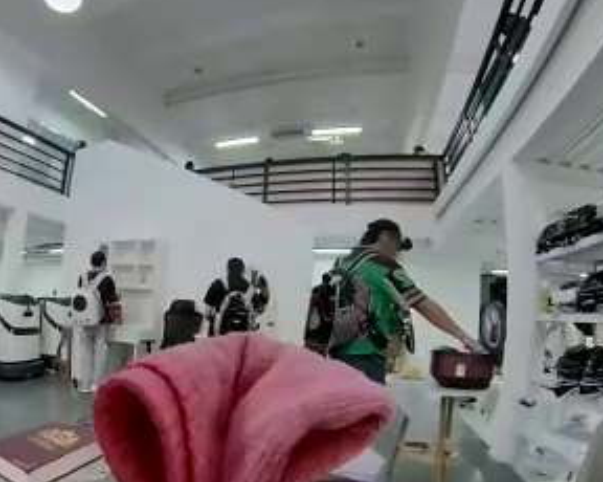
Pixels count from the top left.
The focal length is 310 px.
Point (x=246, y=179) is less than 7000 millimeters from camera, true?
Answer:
yes
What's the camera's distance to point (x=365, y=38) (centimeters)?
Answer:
approx. 530.4 centimeters
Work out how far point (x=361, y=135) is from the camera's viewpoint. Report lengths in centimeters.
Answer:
approx. 705.9 centimeters
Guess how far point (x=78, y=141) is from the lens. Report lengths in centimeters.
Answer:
approx. 482.4 centimeters
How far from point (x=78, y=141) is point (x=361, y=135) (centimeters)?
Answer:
approx. 564.2 centimeters
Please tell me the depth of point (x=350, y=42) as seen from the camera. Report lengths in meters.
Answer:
approx. 5.409 meters
